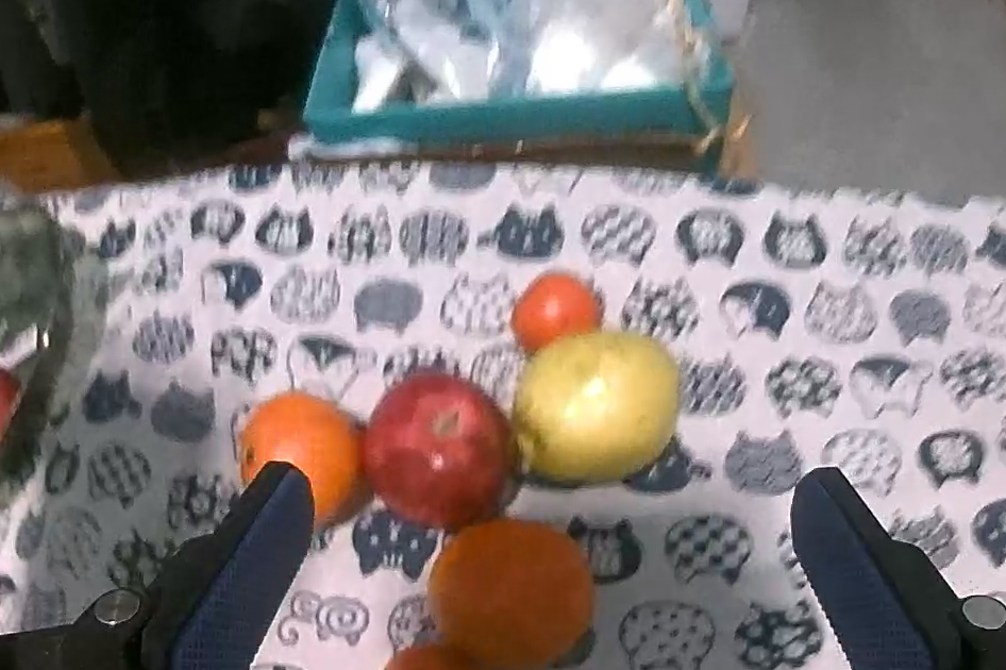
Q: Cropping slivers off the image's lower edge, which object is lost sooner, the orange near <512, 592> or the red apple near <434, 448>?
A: the orange
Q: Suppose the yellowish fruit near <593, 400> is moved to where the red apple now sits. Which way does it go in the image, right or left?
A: left
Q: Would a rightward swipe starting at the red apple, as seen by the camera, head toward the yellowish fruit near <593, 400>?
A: yes
